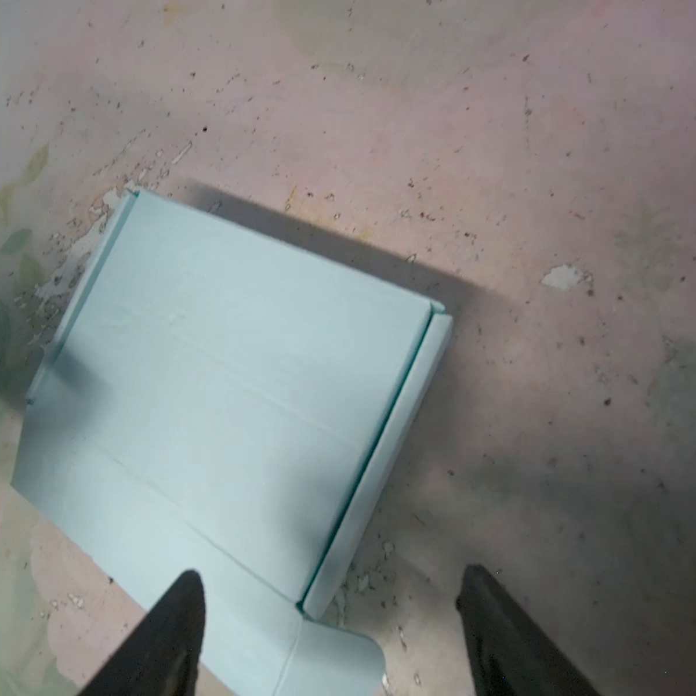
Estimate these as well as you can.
- Looking at the image, how far left or right of the fingertips is the box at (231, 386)?
[1] left 1.3 inches
[2] right 1.3 inches
- 1
- The box — how far ahead of the fingertips along the approach axis?
[1] 5.7 inches
[2] 2.6 inches
[3] 1.2 inches
[4] 0.5 inches
- 2
- how far is the box off the gripper line vertically in the hand cam
- up 0.6 inches
